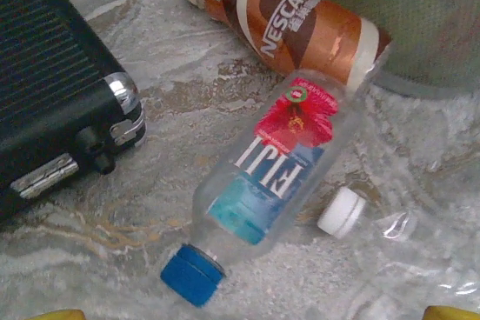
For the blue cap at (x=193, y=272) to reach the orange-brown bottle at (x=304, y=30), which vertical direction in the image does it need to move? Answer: up
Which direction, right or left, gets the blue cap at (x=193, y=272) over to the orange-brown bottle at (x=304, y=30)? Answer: right
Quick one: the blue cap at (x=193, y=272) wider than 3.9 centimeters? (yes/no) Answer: no
